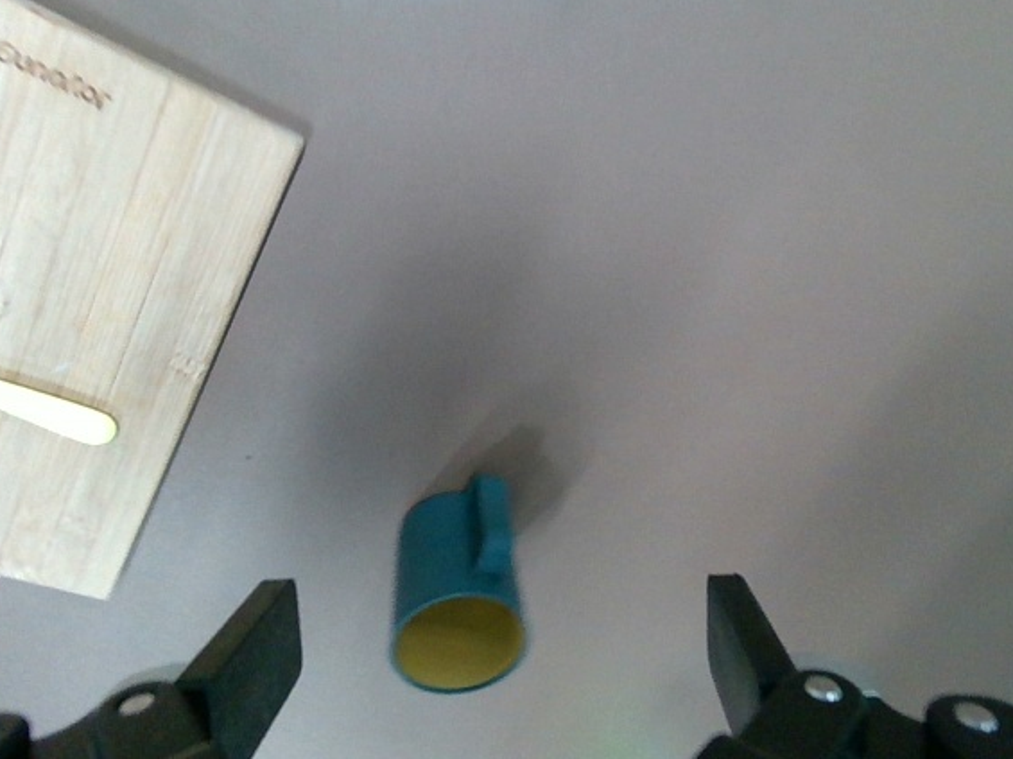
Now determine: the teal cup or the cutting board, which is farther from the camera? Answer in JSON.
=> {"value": "teal cup"}
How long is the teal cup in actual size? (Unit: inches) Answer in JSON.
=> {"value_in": 4.6}
